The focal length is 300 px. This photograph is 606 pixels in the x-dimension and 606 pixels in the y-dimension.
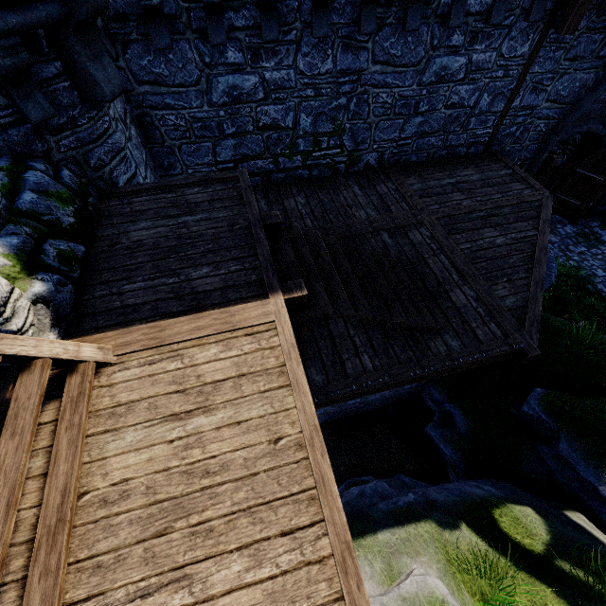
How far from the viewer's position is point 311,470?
102 inches

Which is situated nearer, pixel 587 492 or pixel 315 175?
pixel 587 492

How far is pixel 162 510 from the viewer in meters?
2.42

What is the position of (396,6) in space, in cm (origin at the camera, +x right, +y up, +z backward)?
(188, 597, -609)

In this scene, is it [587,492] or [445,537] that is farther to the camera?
[587,492]

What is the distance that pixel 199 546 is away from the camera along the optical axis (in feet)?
7.53

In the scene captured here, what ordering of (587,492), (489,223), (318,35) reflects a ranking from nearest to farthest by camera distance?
(587,492) → (318,35) → (489,223)

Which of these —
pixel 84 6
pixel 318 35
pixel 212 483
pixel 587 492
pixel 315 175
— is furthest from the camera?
pixel 315 175

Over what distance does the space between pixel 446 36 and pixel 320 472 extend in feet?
29.6

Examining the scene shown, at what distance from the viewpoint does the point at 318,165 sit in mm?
8422

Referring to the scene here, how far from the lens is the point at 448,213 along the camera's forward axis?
777 centimetres

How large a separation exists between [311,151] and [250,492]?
26.0 feet

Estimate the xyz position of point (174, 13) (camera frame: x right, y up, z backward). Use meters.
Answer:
(-2.27, 5.13, -5.37)

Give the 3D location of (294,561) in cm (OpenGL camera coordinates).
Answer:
(-7, -192, -225)

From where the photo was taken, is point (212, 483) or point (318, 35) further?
point (318, 35)

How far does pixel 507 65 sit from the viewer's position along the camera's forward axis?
25.0 ft

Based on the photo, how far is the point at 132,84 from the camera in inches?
236

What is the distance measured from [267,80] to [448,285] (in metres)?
5.86

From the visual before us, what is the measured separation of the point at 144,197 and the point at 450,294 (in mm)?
5944

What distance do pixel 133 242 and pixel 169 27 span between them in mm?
4357

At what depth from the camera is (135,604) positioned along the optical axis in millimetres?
2109

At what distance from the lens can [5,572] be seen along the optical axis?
220 centimetres

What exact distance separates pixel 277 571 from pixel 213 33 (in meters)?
7.84
